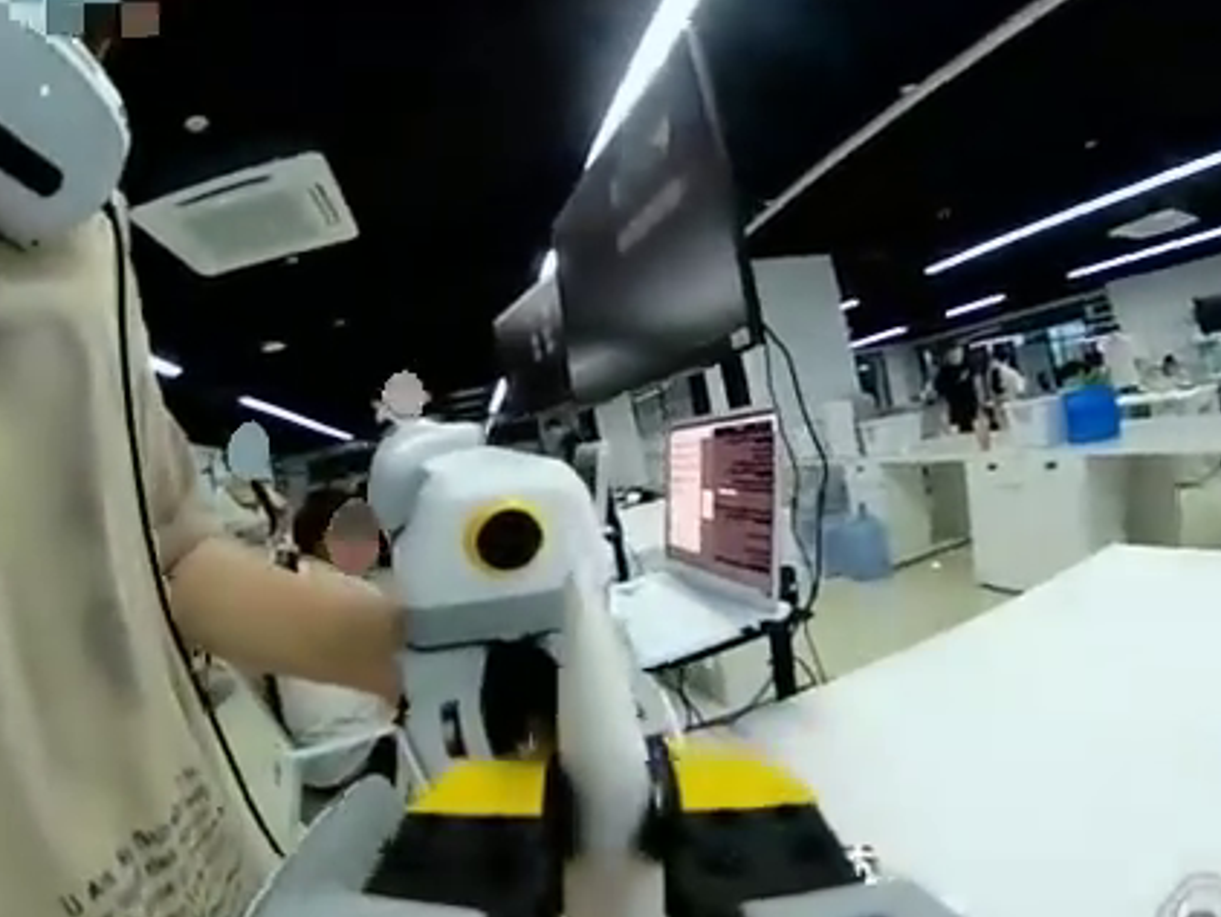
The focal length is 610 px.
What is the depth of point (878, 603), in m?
3.01
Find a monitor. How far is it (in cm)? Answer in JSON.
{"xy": [721, 461], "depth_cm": 80.9}
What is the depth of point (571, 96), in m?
2.21
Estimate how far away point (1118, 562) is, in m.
0.81
